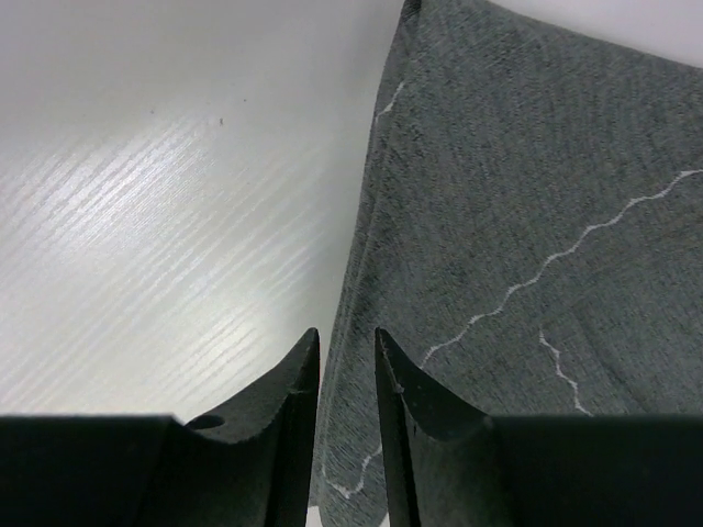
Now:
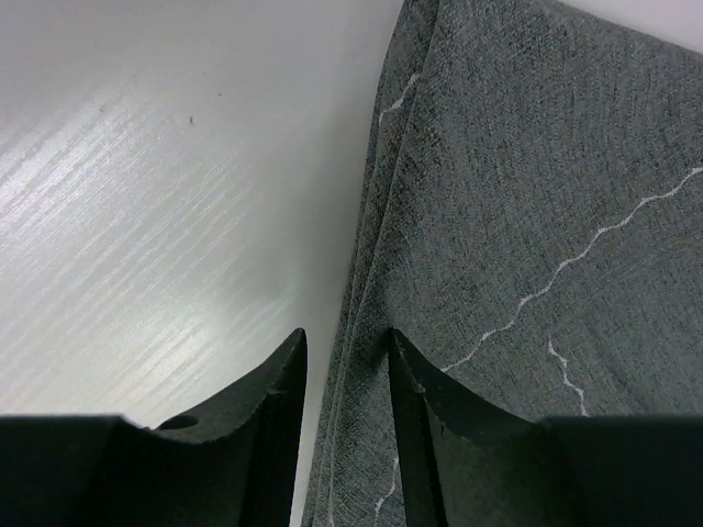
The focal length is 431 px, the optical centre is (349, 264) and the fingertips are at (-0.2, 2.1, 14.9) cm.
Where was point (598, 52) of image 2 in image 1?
[573, 63]
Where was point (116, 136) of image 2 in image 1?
[162, 133]
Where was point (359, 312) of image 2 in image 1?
[355, 285]
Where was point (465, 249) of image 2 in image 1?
[454, 238]
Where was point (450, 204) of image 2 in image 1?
[437, 194]
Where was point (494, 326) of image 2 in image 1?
[482, 311]
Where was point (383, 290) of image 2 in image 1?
[375, 266]
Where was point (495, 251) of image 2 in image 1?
[484, 242]
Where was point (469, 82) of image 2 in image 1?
[448, 88]
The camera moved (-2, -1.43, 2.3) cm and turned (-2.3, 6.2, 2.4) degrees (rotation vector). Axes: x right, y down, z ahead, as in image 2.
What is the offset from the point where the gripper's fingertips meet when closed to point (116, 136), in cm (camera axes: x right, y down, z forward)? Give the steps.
In image 1: (162, 133)
Lens distortion: small
With the camera's turn undone = (162, 133) rotated by (2.3, -6.2, -2.4) degrees = (94, 115)
Disparity in x = 94 - 116 = -22 px
Pixels from centre = 94 - 349 = -255 px
Depth = (focal length × move right - pixels from centre × move ahead) / disparity = (431 × (-2) - (-255) × 2.3) / (-22) = (-862 - (-586.5)) / (-22) = -275.5 / (-22) = 12.5 cm
Right of the camera = (x - centre x) × depth / focal length = (116 - 349) × 12.5 / 431 = -6.8 cm
Down from the camera = (y - centre y) × depth / focal length = (136 - 264) × 12.5 / 431 = -3.7 cm
From the fingertips = (right, down, depth) - fingertips = (-6.8, -3.7, 12.5) - (-0.2, 2.1, 14.9) = (-6.6, -5.8, -2.4) cm
Is that point where the fingertips would close? no
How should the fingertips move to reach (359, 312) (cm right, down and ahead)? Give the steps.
In image 1: (355, 285)
Lens distortion: small
With the camera's turn undone = (355, 285) rotated by (2.3, -6.2, -2.4) degrees = (309, 268)
Disparity in x = 309 - 359 = -50 px
Pixels from centre = 309 - 349 = -40 px
Depth = (focal length × move right - pixels from centre × move ahead) / disparity = (431 × (-2) - (-40) × 2.3) / (-50) = (-862 - (-92)) / (-50) = -770 / (-50) = 15.4 cm
Right of the camera = (x - centre x) × depth / focal length = (359 - 349) × 15.4 / 431 = 0.4 cm
Down from the camera = (y - centre y) × depth / focal length = (312 - 264) × 15.4 / 431 = 1.7 cm
From the fingertips = (right, down, depth) - fingertips = (0.4, 1.7, 15.4) - (-0.2, 2.1, 14.9) = (0.6, -0.4, 0.5) cm
Is that point where the fingertips would close? maybe
